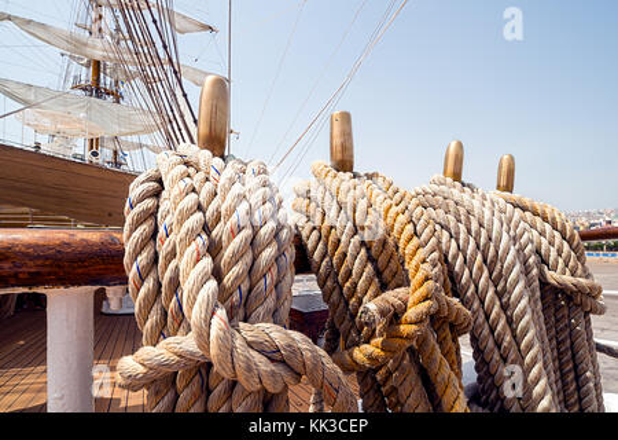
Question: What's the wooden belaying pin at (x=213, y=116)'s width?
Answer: 1.8in

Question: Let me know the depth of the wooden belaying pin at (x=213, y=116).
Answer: 25.4in

